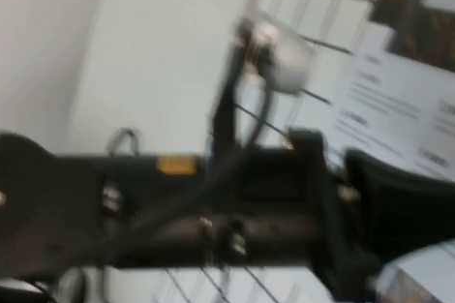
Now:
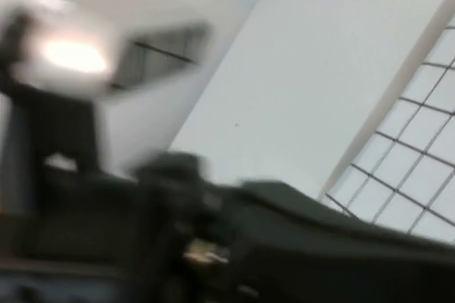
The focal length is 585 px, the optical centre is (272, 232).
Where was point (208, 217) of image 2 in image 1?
moved
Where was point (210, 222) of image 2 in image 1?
moved
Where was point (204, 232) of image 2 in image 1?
moved
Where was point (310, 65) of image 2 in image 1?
out of view
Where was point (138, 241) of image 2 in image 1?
moved
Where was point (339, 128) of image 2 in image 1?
[218, 24]
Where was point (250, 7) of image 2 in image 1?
out of view
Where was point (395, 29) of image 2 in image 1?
out of view
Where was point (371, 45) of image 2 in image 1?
out of view
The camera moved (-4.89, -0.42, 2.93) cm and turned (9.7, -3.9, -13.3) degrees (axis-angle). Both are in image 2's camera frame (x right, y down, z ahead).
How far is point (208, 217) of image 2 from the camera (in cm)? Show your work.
In image 1: it moved, so can't triangulate
Estimated depth ~ 17.0 cm
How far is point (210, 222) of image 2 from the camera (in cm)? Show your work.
In image 1: it moved, so can't triangulate
Estimated depth ~ 17.1 cm
